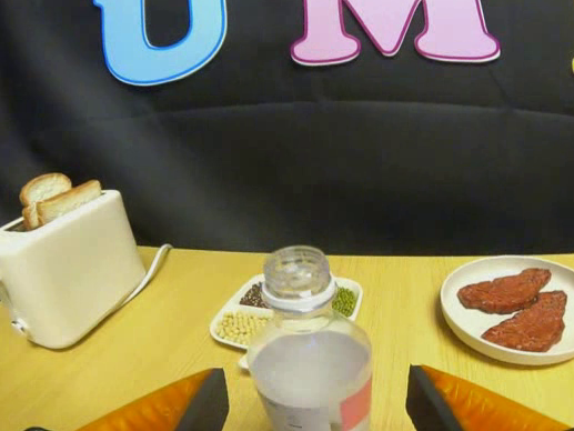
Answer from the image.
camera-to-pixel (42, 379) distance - 0.305 meters.
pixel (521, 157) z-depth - 0.511 meters.
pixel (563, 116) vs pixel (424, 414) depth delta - 0.359 meters.
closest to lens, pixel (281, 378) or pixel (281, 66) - Pixel (281, 378).
